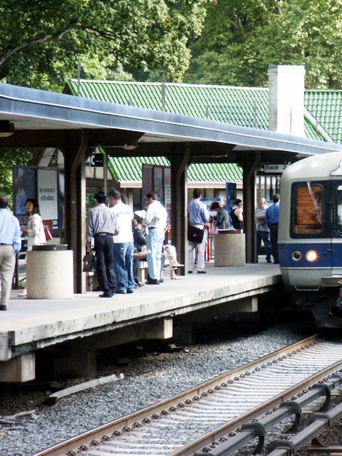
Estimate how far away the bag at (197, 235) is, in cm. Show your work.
Edges: (196, 226), (196, 243)
Actual size ≈ 38.0 cm
Size in pixels = 243 - 226 = 17 px
Focal length ≈ 2390 px
Distance = focal length * actual size / size in pixels = 2390 * 38.0 / 17 = 5342.4 cm
